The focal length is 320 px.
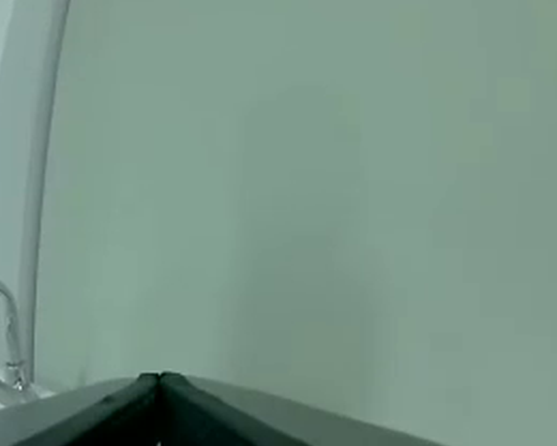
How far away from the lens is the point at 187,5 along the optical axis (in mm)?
601

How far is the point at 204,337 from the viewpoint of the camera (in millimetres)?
528

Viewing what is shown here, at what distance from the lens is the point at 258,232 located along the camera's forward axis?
531mm

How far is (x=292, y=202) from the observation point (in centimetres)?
52.5

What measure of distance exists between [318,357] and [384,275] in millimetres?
154

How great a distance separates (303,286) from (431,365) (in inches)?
8.72

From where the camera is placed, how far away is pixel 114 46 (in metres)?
0.636

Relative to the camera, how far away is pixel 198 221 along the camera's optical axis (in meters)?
0.552

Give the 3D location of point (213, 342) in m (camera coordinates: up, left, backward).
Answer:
(-0.202, 0.102, -0.526)

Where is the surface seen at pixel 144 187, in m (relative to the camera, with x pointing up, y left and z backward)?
(0.069, 0.253, -0.582)

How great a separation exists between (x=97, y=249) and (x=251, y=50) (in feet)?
1.647

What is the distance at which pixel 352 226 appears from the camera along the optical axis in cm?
50.6

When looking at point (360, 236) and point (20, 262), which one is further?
point (20, 262)

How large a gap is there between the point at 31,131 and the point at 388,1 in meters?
0.830

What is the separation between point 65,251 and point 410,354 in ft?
2.259

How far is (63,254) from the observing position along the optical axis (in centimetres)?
61.2

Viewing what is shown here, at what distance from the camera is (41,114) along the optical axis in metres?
0.650

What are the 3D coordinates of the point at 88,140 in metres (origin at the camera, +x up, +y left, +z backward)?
(0.191, 0.415, -0.624)

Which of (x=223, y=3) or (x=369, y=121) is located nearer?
(x=369, y=121)

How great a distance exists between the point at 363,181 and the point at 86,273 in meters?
0.558
